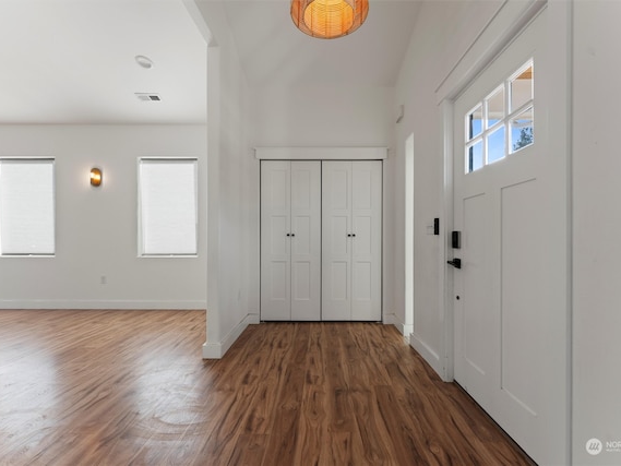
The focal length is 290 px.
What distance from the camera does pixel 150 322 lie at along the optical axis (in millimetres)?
3799

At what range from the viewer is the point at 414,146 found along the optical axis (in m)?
2.84

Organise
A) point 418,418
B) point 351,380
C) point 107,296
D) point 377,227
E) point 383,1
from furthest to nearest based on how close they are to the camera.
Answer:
point 107,296 → point 377,227 → point 383,1 → point 351,380 → point 418,418

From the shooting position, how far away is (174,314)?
4.19m

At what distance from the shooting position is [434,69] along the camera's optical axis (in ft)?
7.84

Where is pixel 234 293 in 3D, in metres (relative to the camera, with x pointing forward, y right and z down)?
(3.16, -0.82, 0.64)

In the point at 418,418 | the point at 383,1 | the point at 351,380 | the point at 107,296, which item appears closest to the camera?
the point at 418,418

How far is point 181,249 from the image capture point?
453 cm

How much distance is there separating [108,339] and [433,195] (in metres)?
3.55

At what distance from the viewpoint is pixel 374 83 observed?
368cm

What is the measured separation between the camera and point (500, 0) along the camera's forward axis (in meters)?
1.46

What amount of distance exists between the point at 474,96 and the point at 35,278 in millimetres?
6093

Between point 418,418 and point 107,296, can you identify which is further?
point 107,296

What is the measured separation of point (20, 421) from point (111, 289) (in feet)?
10.1

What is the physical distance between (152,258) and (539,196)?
15.4 feet

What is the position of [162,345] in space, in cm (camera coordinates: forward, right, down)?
(296, -148, 112)

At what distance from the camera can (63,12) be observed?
289cm

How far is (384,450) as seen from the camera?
1.42 meters

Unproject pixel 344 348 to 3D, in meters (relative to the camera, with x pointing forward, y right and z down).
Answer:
(2.80, 0.33, 1.11)

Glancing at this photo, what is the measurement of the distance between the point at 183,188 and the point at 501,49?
419 centimetres

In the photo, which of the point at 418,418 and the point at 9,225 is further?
the point at 9,225

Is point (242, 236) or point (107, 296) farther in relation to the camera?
point (107, 296)

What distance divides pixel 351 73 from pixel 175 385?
368 cm
